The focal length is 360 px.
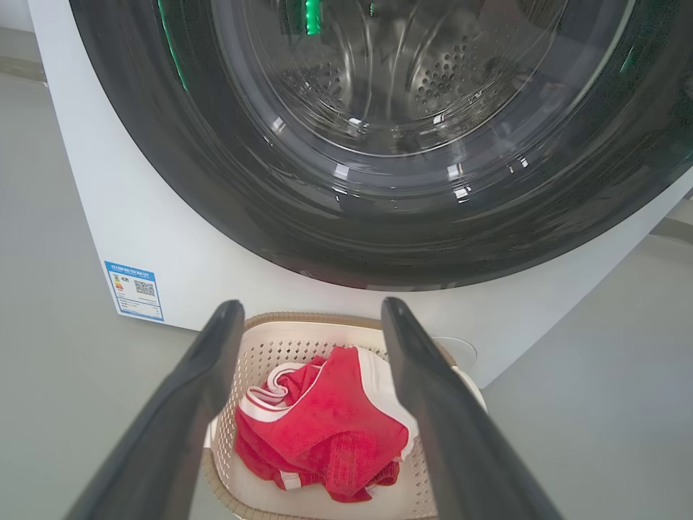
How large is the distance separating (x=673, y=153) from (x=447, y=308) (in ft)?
0.855

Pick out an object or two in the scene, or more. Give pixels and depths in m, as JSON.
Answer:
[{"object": "washing machine", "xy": [87, 180], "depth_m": 0.357}]

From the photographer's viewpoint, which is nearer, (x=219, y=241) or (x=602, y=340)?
(x=219, y=241)

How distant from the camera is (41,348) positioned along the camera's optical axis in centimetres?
47.5

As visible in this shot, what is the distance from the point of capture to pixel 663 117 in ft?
0.877

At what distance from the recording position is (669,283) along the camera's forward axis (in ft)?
3.382

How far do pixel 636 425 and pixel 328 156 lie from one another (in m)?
0.717

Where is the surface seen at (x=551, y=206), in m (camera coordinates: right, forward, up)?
(0.177, 0.324, 0.046)

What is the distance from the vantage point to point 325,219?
34.9 cm

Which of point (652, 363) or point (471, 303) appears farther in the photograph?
point (652, 363)

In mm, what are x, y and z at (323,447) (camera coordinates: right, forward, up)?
(-25, 376, -198)

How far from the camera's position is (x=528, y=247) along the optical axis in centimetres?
34.5

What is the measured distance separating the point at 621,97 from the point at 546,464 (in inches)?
20.37

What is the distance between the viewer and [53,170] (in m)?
0.750

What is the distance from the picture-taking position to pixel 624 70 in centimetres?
26.1

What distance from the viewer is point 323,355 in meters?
0.497

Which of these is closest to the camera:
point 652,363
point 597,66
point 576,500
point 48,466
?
point 597,66

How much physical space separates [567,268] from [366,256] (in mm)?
227
